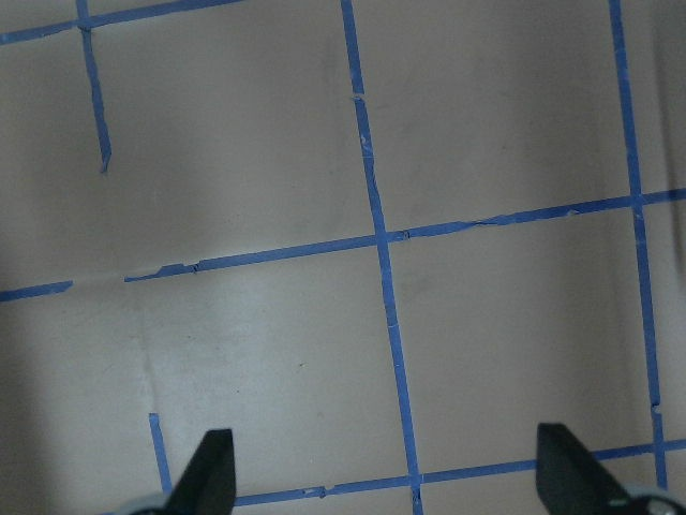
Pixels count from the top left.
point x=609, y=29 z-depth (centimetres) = 44.6
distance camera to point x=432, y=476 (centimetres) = 49.0
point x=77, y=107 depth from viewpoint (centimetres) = 46.8
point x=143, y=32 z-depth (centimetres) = 46.0
